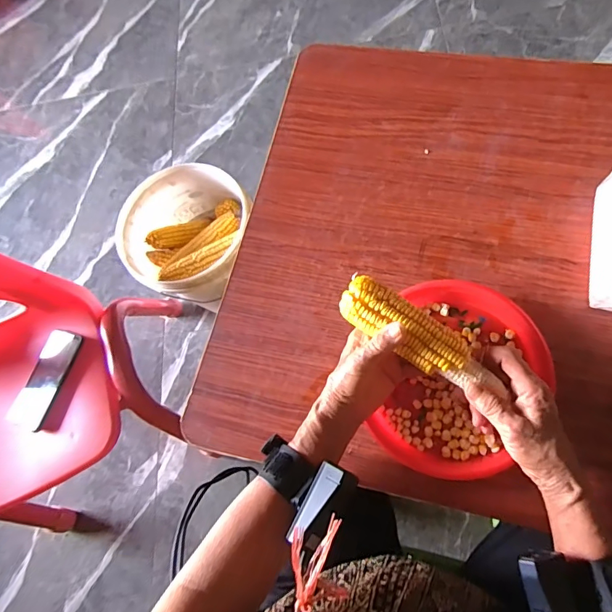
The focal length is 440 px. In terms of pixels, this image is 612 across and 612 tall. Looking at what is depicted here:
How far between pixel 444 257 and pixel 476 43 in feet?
3.226

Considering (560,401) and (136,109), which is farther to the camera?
(136,109)

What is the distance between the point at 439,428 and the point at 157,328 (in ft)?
2.513

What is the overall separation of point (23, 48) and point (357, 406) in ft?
5.061

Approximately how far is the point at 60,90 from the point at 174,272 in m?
0.833

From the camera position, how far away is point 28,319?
77.9cm

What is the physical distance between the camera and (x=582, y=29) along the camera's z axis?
43.73 inches

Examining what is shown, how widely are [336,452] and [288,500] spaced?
0.200ft

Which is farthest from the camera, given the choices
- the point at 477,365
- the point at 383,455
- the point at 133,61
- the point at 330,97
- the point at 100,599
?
the point at 133,61

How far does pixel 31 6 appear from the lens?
4.710 ft

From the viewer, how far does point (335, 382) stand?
425mm

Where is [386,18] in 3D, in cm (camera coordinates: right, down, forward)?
(24.4, -85.2, 124.0)

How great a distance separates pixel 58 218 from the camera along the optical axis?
3.862ft

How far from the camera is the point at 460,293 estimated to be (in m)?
0.484

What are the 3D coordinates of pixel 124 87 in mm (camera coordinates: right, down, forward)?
(-498, -618, 1282)

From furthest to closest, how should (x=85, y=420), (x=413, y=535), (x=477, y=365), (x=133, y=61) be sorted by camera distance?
(x=133, y=61)
(x=413, y=535)
(x=85, y=420)
(x=477, y=365)

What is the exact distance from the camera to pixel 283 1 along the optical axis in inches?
52.25

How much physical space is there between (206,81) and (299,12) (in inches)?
14.20

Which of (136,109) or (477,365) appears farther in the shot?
(136,109)

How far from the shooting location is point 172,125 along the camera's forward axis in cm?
123.3

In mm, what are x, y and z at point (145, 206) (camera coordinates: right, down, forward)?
(-310, -201, 912)

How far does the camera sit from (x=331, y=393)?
1.398ft

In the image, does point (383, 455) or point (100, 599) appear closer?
point (383, 455)
